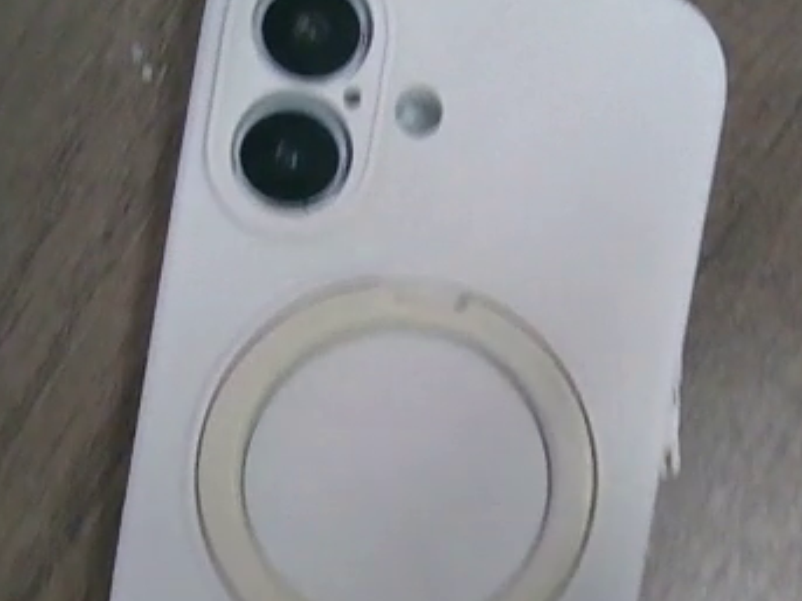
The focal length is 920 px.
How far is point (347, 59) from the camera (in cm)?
12.7
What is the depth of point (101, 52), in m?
0.138
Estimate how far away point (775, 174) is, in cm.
14.3
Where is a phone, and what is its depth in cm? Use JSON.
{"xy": [447, 148], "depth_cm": 12.9}
